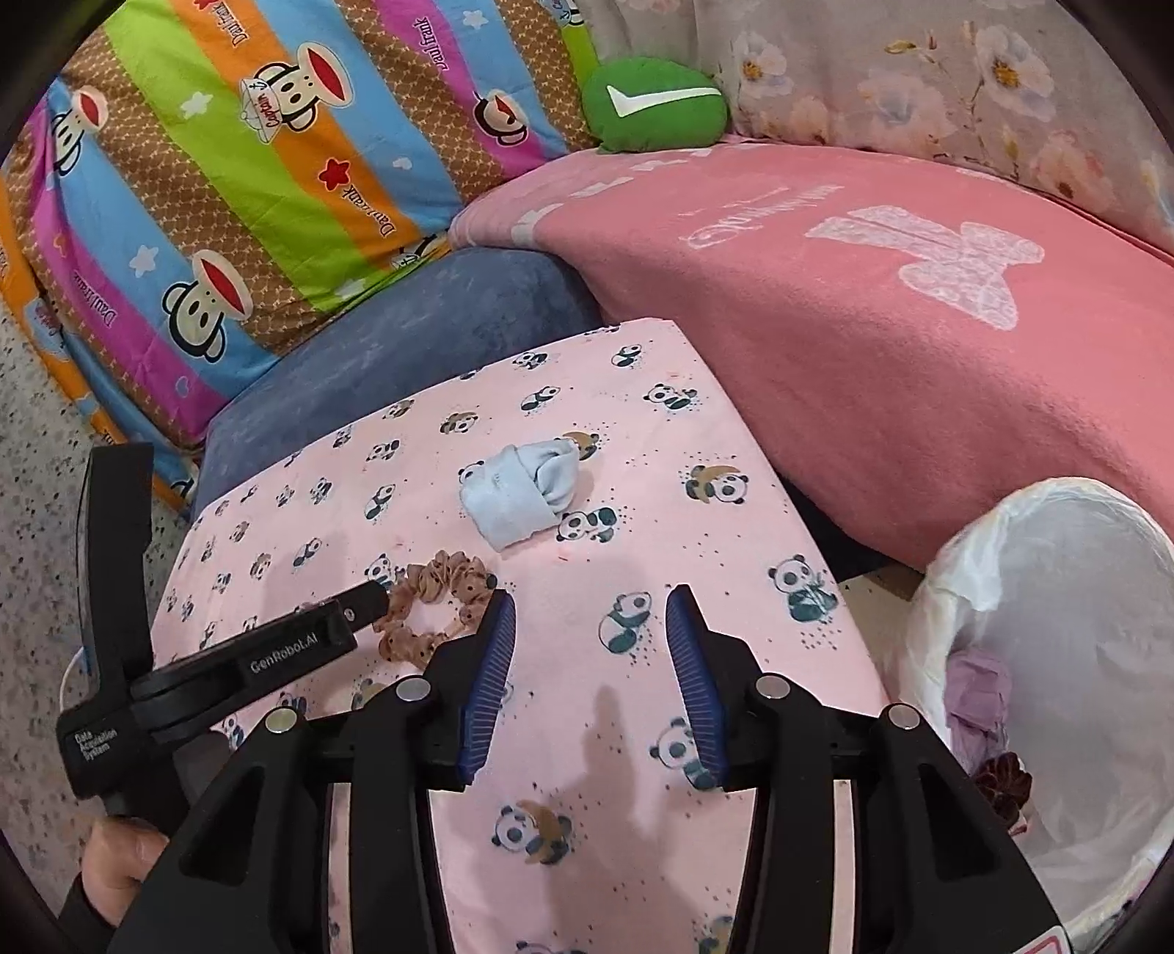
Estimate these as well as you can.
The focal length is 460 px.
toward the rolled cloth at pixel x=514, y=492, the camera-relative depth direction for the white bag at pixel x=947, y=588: farther
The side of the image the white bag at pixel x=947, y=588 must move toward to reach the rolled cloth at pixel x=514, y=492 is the left.
